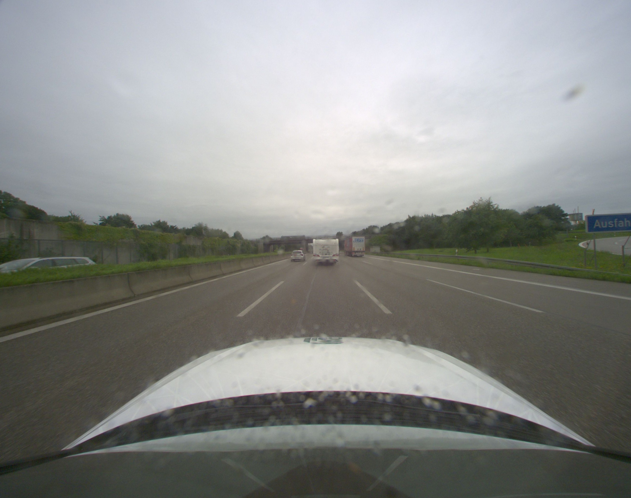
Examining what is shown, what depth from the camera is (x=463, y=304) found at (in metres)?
6.38

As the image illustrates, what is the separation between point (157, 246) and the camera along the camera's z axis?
4509 cm

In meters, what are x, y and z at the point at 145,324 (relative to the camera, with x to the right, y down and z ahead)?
(-3.65, 1.58, 4.95)

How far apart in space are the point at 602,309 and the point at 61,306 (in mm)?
12868

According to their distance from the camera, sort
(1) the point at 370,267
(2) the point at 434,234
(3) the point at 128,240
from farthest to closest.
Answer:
(2) the point at 434,234 → (3) the point at 128,240 → (1) the point at 370,267

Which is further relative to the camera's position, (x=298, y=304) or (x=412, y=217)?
(x=412, y=217)

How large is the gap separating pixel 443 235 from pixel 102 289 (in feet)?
226

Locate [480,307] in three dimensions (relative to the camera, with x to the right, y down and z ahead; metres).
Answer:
(4.06, 1.49, 5.95)

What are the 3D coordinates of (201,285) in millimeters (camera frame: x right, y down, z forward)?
(-5126, 1633, 10235)

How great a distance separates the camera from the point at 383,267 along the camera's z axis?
1945 centimetres

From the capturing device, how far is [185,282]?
1076 cm

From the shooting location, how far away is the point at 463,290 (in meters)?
8.26

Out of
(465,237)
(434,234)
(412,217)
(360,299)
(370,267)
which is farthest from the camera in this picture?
(412,217)

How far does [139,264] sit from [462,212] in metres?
40.9

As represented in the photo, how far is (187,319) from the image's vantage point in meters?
5.30

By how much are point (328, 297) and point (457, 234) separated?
120 feet

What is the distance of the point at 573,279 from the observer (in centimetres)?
1080

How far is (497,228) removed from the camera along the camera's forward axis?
36136 millimetres

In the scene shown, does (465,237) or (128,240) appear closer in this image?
(465,237)

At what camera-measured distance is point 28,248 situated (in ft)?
85.3

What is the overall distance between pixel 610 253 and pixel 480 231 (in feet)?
48.0

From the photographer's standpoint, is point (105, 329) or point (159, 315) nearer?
point (105, 329)

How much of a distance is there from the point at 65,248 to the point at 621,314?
46.1m
